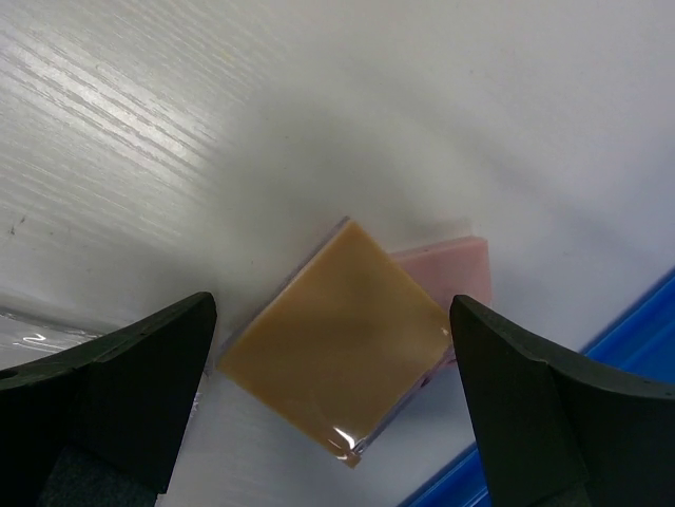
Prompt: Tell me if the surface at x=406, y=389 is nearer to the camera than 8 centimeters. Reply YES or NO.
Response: NO

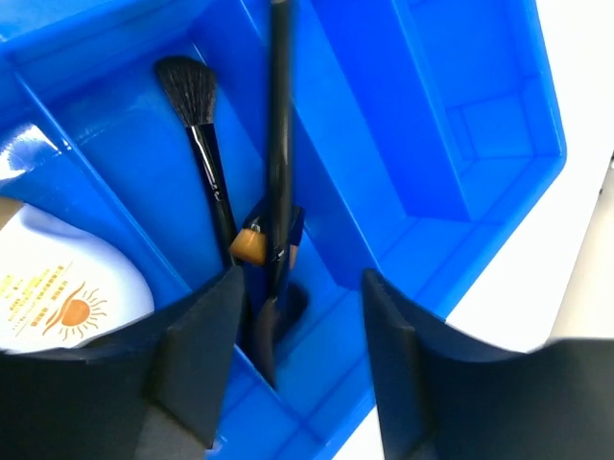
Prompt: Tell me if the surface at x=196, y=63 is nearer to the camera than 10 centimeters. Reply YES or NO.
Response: NO

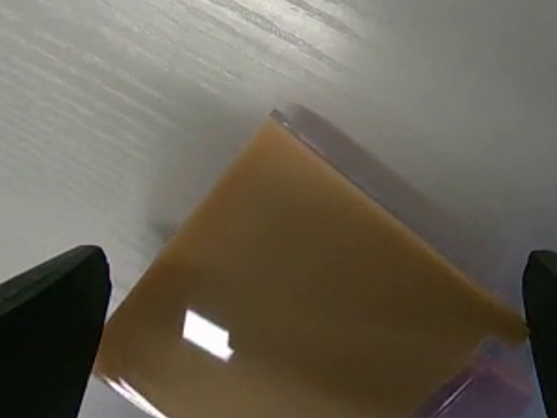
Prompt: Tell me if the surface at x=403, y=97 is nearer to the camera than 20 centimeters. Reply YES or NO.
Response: YES

